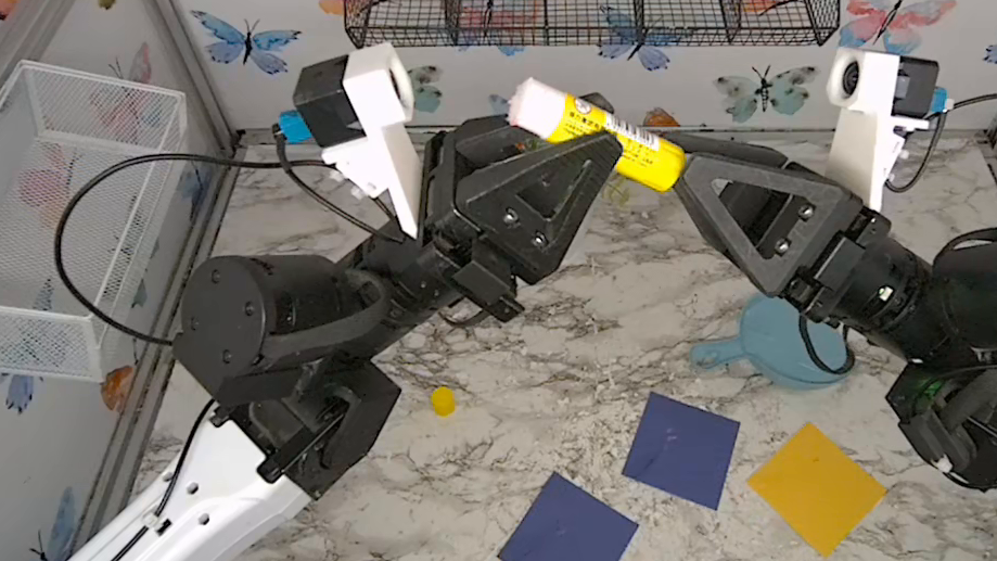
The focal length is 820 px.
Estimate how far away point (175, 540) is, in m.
0.423
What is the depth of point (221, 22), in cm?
111.6
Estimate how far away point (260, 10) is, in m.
1.110
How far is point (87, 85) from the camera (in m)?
0.771
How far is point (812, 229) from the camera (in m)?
0.408
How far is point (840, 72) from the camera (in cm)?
44.5
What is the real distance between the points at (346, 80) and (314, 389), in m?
0.170
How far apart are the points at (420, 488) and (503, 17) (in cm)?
62.1
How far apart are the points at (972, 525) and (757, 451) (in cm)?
23.3
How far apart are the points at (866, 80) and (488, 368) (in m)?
0.677
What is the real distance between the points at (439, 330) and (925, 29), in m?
0.777
